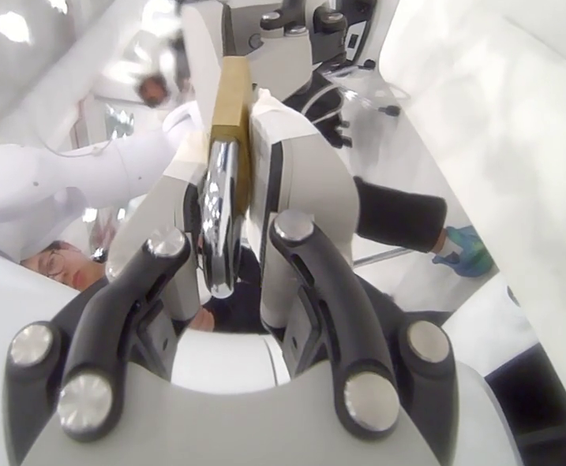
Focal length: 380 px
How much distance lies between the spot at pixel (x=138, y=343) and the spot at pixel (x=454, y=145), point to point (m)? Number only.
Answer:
0.345
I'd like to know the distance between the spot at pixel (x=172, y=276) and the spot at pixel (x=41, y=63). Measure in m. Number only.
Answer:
5.705
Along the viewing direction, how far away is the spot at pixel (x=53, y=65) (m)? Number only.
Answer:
4.524
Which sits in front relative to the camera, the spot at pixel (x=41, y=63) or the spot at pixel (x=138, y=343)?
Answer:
spot at pixel (x=138, y=343)
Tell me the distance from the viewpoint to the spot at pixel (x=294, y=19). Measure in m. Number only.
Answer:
0.152
